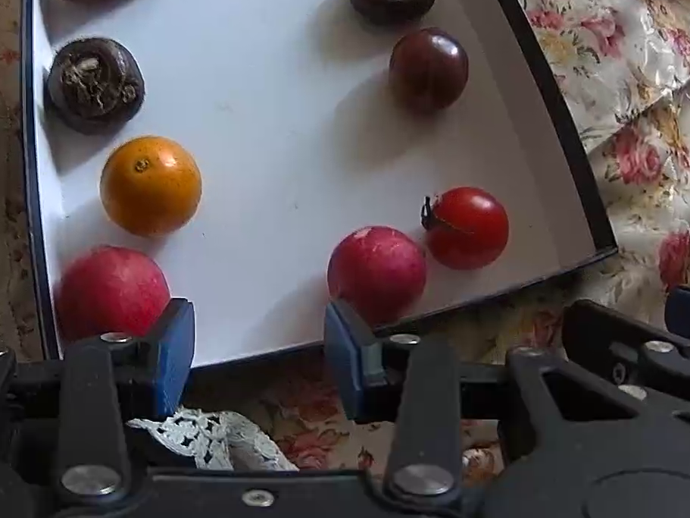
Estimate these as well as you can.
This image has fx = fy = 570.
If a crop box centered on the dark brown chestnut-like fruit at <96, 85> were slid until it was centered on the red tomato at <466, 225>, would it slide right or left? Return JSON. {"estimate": "right"}
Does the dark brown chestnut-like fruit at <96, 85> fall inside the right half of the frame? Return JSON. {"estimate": "no"}
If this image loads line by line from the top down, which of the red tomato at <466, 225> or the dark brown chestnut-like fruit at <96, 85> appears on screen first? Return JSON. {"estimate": "the dark brown chestnut-like fruit"}
